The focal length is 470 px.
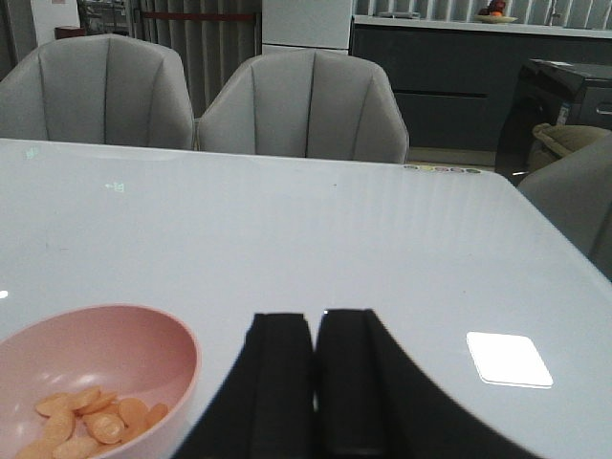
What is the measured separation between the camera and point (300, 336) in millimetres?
104

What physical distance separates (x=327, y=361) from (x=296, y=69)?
1.117 m

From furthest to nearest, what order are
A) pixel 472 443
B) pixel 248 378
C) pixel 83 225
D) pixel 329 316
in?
pixel 83 225 > pixel 329 316 > pixel 248 378 > pixel 472 443

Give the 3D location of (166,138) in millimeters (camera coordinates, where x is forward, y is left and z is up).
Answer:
(1094, 316, 186)

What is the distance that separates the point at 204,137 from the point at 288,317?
0.997m

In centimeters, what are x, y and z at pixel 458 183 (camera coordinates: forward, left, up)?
(80.0, -26.3, 6.0)

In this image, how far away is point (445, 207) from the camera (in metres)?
0.698

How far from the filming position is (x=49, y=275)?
18.70 inches

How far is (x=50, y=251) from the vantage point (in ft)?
1.702

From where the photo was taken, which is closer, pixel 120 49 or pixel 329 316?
pixel 329 316

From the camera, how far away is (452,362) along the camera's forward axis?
1.281 feet

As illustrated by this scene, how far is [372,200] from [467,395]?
1.264ft

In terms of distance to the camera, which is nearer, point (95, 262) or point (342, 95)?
point (95, 262)

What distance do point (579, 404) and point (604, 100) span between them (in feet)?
5.073

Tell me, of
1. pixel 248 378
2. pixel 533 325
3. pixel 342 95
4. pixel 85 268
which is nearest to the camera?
pixel 248 378

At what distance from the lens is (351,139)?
1.111 metres

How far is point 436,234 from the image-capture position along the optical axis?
0.615 meters

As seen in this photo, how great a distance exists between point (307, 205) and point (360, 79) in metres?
0.534

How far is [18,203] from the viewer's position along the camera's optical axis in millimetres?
632

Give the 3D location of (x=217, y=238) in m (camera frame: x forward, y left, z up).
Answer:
(0.568, 0.103, -0.024)

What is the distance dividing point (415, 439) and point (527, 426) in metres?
0.322

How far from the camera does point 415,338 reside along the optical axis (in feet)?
1.365
